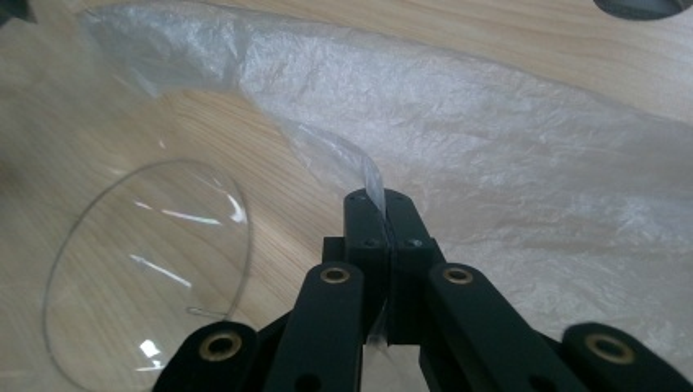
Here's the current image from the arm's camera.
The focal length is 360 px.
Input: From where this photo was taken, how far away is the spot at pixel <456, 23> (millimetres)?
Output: 226
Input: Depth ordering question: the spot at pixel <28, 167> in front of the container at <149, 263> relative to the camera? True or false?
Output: false
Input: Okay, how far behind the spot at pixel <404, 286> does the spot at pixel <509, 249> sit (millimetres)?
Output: 83
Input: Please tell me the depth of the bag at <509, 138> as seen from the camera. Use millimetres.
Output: 182
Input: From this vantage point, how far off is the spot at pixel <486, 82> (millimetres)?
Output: 195
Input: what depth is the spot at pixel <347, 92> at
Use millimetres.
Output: 216
